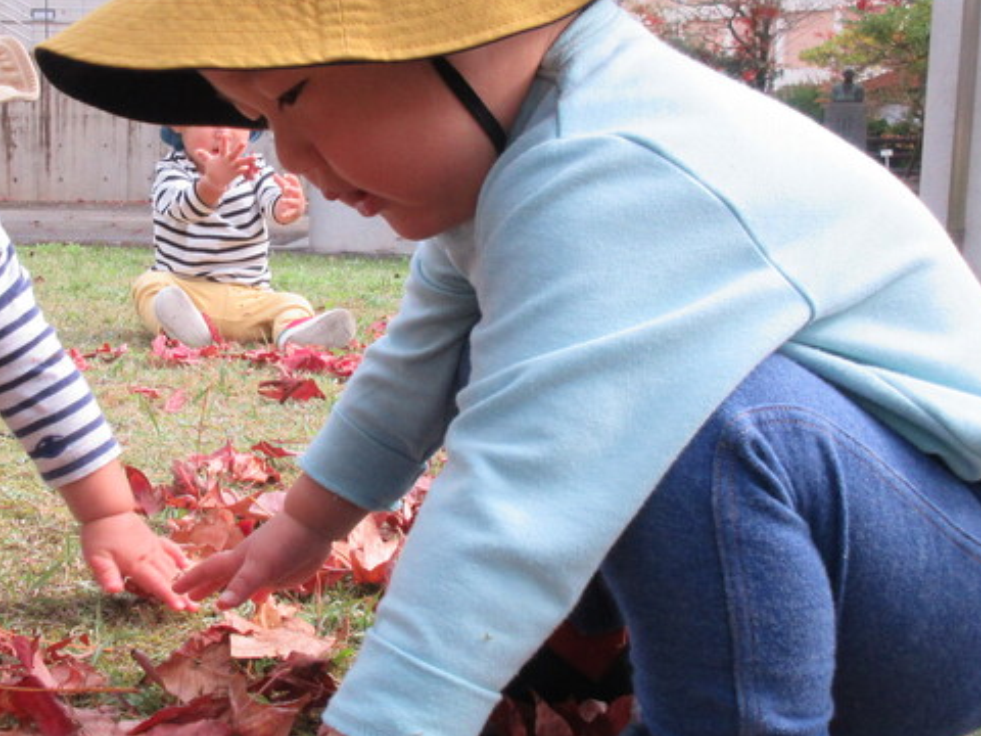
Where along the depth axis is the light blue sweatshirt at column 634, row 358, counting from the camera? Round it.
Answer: Approximately 73 centimetres.
